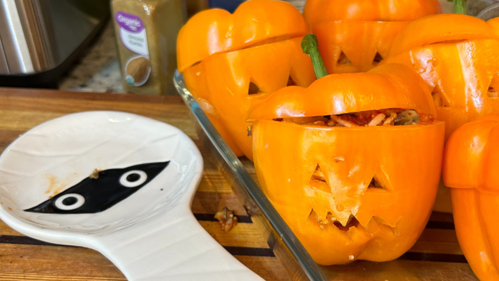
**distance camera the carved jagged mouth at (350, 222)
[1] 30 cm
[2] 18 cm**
1

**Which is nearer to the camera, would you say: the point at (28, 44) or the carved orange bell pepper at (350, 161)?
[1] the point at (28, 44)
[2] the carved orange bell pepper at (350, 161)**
2

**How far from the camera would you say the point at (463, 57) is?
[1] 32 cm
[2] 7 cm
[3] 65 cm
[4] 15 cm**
1

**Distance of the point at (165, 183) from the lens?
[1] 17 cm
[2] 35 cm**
2

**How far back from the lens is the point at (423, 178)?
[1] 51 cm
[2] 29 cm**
2

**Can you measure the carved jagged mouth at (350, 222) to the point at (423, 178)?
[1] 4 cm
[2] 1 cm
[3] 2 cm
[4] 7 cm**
1

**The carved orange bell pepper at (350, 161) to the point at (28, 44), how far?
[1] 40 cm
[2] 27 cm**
2

